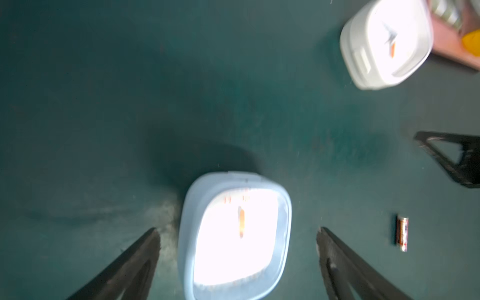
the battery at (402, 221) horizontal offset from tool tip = 0.261 m to the right
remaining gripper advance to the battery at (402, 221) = 0.124 m
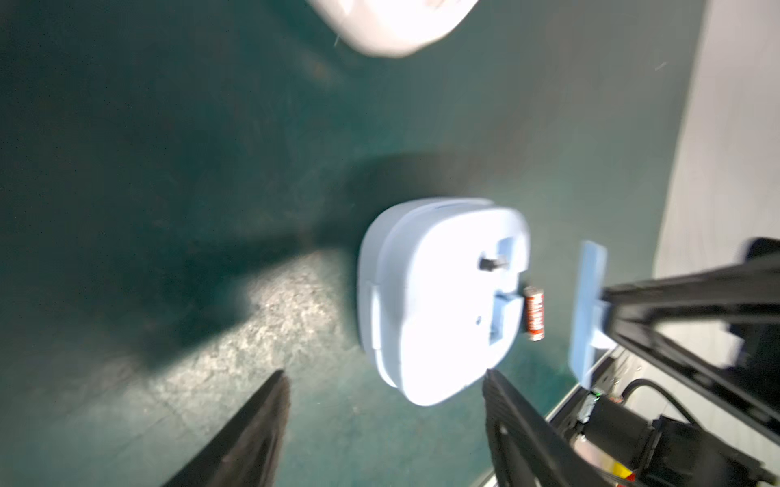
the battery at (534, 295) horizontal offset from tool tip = 0.126 m to the right
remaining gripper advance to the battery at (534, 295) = 0.123 m
